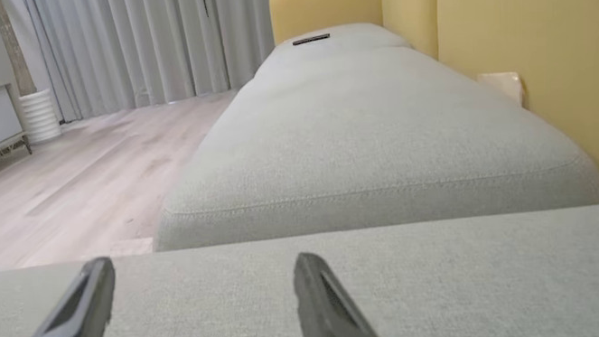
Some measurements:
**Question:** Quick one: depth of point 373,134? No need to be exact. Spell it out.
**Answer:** sixty-six centimetres

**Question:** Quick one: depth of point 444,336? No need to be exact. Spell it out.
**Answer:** twenty-four centimetres

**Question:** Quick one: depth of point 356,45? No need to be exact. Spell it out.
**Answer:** one hundred sixty-two centimetres

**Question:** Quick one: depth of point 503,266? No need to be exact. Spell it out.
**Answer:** thirty centimetres

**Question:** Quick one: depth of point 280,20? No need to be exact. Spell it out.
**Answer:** two hundred seventy-nine centimetres

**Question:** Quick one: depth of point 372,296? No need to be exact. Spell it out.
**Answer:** twenty-eight centimetres

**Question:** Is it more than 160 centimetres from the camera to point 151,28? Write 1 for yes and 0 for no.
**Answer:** 1

